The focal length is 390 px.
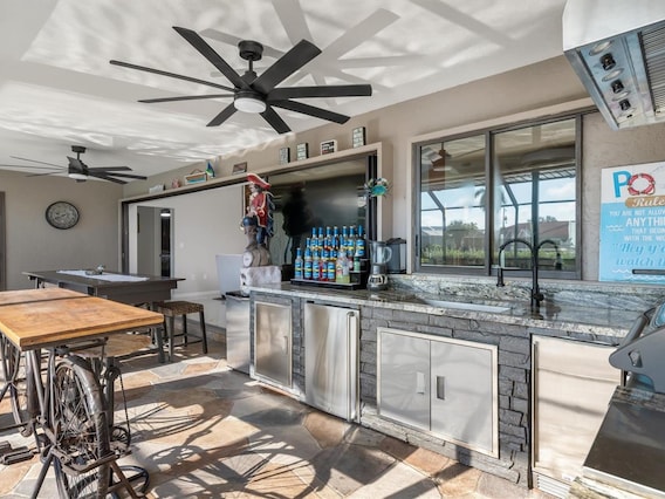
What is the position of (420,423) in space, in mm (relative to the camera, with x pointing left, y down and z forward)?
(-536, 1052, 2363)

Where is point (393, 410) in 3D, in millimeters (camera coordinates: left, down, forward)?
(-392, 1025, 2488)

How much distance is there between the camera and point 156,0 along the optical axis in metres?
1.98

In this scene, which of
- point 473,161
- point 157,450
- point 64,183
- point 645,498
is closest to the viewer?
point 645,498

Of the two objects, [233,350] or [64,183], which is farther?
[64,183]

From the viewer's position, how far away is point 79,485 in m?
1.83

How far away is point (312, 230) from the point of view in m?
3.95

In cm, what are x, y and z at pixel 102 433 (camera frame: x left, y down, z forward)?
(92, 74, 158)

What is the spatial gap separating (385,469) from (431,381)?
1.78 feet

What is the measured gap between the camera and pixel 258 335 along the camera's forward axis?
3.50 metres

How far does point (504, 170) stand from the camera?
9.01 feet

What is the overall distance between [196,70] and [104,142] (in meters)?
2.63

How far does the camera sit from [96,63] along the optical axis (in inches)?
104

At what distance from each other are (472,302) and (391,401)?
32.7 inches

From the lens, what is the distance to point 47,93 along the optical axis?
315cm

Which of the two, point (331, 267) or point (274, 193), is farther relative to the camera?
point (274, 193)

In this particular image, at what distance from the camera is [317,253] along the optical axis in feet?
11.2

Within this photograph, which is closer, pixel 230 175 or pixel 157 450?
pixel 157 450

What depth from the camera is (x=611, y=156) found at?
7.53ft

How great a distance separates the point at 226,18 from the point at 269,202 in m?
2.07

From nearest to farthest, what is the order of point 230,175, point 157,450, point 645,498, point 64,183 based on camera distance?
point 645,498, point 157,450, point 230,175, point 64,183

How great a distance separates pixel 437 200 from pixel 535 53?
1151mm

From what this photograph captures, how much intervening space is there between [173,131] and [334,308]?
278 cm
